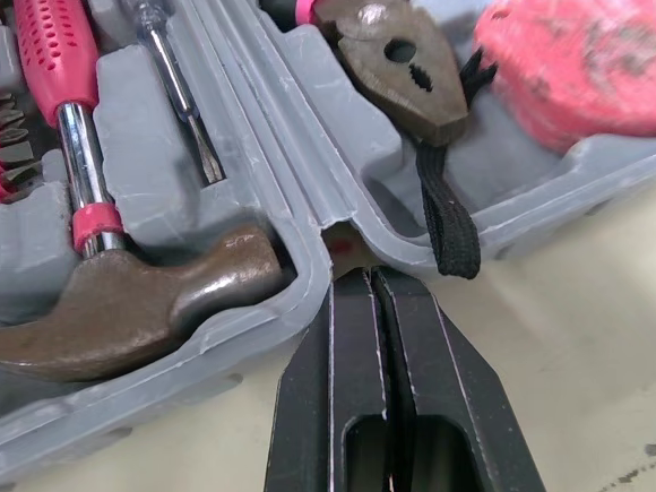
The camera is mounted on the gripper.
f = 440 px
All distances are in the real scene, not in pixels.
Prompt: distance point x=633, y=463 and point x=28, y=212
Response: 14.6 centimeters

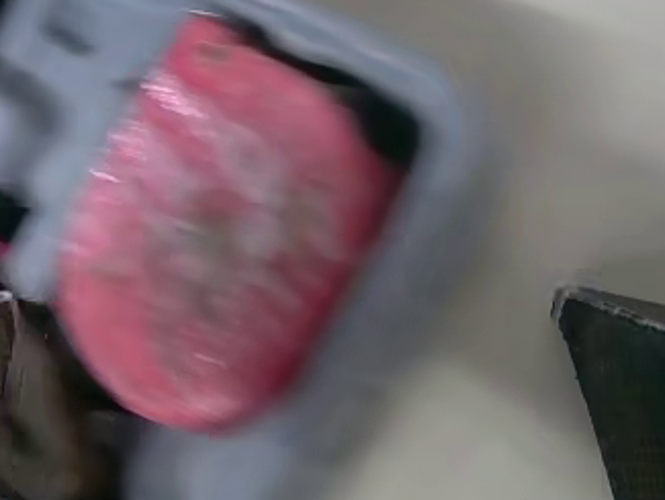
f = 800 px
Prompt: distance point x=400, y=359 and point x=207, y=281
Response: 2.9 centimeters

